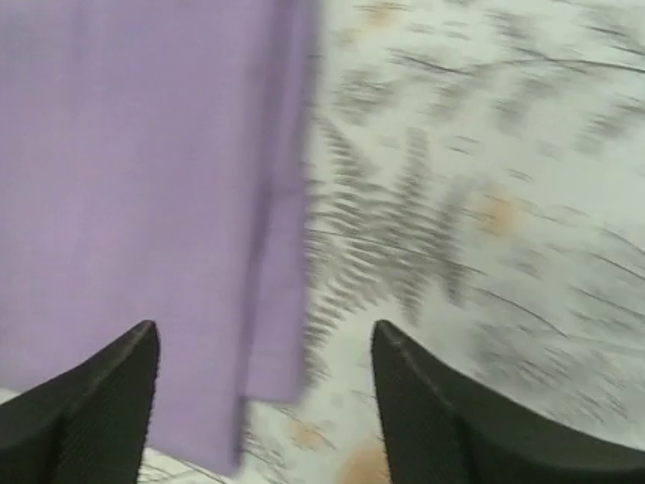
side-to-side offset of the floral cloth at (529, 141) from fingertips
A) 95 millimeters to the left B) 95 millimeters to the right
B

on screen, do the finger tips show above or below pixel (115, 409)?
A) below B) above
B

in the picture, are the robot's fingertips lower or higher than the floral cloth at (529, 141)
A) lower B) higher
A

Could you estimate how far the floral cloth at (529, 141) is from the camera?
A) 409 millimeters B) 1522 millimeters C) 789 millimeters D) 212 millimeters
D

